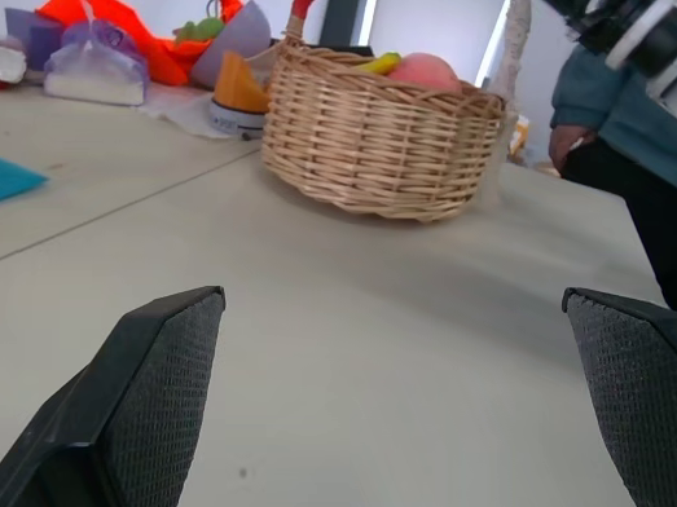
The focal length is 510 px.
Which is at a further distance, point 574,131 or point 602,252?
point 574,131

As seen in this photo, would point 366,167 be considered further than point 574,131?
No

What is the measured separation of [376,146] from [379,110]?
25 mm

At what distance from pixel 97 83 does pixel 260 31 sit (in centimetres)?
22.6

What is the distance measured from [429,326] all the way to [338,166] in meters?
0.148

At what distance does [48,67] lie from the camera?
0.524m

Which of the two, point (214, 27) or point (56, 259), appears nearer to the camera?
point (56, 259)

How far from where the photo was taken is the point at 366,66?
389mm

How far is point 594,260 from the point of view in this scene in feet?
1.450

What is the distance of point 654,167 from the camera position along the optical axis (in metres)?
0.833

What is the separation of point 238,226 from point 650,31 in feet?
0.940

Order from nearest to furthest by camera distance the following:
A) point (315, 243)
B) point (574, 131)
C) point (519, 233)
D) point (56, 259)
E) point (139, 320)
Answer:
point (139, 320) < point (56, 259) < point (315, 243) < point (519, 233) < point (574, 131)

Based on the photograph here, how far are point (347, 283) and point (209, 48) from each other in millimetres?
441

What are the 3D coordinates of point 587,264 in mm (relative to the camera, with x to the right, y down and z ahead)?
(212, 10, 430)

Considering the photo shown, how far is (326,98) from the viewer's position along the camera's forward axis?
372 mm

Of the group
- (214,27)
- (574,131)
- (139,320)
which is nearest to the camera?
(139,320)

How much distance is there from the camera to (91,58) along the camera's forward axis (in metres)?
0.526

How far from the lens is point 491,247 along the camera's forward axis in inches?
16.42

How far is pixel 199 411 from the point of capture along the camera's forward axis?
89 millimetres

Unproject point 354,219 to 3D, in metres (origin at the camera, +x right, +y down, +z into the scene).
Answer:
(0.012, -0.027, 0.411)

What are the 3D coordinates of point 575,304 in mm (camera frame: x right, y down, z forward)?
(46, 10, 99)

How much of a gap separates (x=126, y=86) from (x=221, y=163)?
0.177 m

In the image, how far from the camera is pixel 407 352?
266 millimetres
